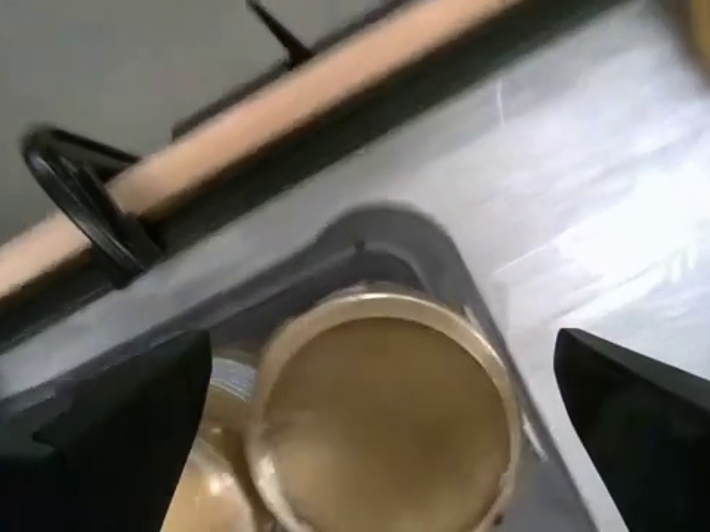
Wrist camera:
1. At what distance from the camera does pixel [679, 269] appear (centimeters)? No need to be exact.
21cm.
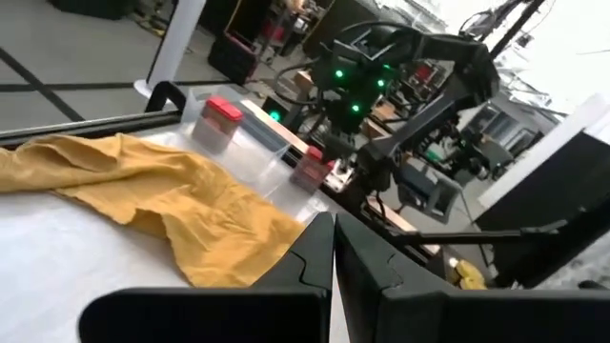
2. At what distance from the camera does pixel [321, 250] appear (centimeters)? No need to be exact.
7cm.
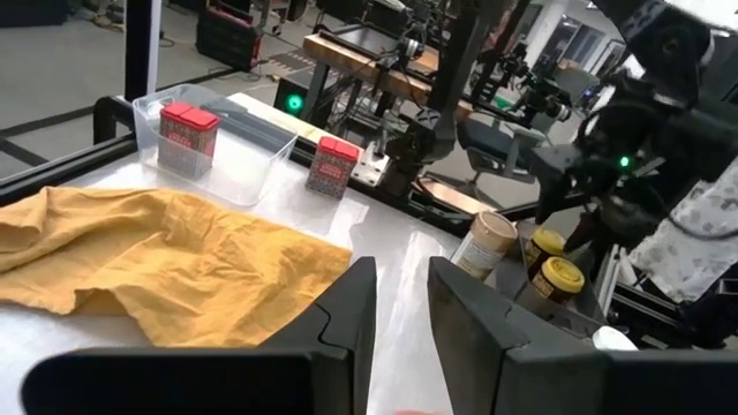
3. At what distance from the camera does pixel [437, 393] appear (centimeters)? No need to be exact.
39cm.
